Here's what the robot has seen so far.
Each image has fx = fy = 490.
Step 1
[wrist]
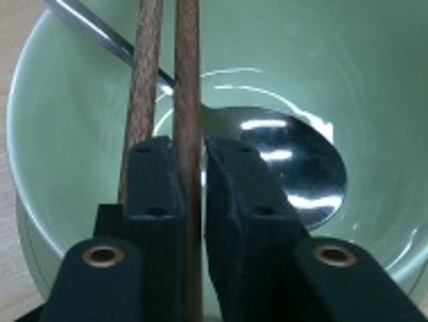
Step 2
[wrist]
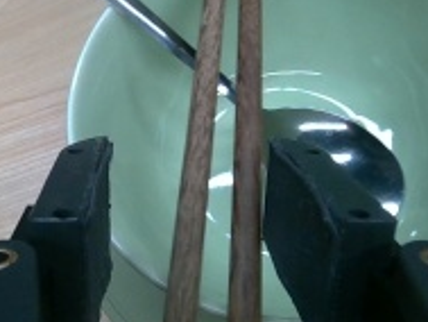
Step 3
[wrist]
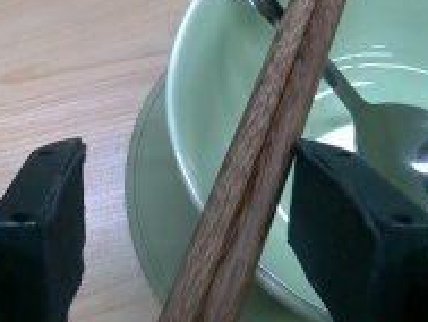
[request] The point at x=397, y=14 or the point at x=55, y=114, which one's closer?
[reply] The point at x=397, y=14
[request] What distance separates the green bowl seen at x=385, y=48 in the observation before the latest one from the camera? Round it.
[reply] 17 cm
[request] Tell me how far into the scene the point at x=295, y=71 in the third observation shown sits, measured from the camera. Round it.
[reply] 10 cm
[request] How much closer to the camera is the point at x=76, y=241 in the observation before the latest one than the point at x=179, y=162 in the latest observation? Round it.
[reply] 4 cm
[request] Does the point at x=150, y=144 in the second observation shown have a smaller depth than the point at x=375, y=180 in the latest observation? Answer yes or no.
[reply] No
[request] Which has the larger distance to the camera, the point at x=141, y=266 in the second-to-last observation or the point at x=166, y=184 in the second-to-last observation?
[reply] The point at x=166, y=184 in the second-to-last observation
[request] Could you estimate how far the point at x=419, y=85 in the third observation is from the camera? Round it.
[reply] 18 cm
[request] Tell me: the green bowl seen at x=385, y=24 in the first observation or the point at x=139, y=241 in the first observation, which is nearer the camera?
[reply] The point at x=139, y=241 in the first observation
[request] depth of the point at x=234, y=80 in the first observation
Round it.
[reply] 19 cm
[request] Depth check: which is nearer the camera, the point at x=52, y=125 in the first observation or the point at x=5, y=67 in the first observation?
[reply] The point at x=52, y=125 in the first observation
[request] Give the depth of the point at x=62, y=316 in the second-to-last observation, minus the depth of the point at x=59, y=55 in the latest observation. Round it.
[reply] -13 cm
